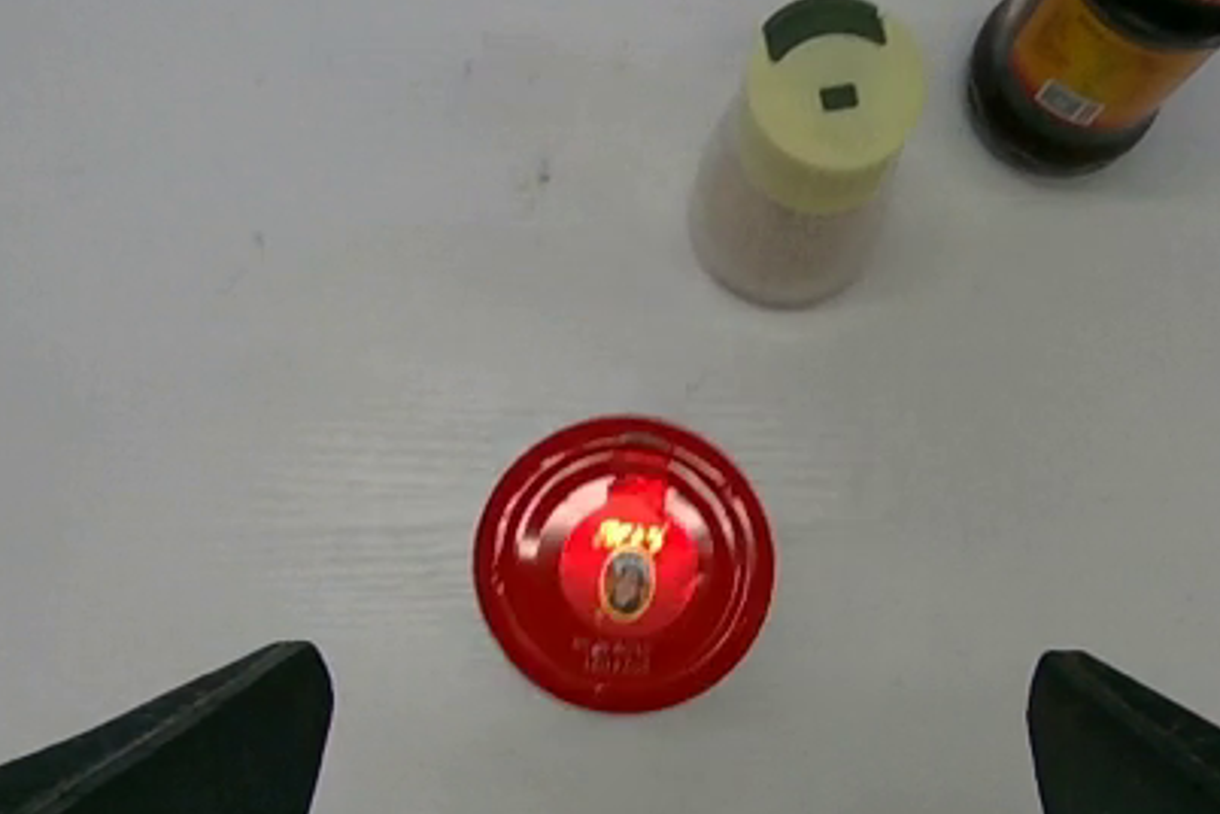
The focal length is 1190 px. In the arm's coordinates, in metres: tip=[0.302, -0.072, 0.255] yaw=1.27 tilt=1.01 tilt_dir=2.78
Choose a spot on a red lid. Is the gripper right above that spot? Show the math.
Red lid: at (623, 560)
Where the gripper would land: (643, 676)
Gap right in the image ≈ -0.005 m
Gap up in the image ≈ 0.025 m
Image right, in the arm's axes = (cos(yaw), sin(yaw)) = (cos(1.27), sin(1.27)) = (0.296, 0.955)
Image up, in the arm's axes = (-sin(yaw), cos(yaw)) = (-0.955, 0.296)
Move = gap right · image right + gap up · image up = -0.005 · (0.296, 0.955) + 0.025 · (-0.955, 0.296) = (-0.025, 0.003) m
Goal = tip + move = (0.302, -0.072) + (-0.025, 0.003) = (0.277, -0.069) m
Length of the move = √((-0.025)² + 0.003²) = 0.025 m
Lined up (within 0.02 m)? 0.025 ≥ 0.02, so no
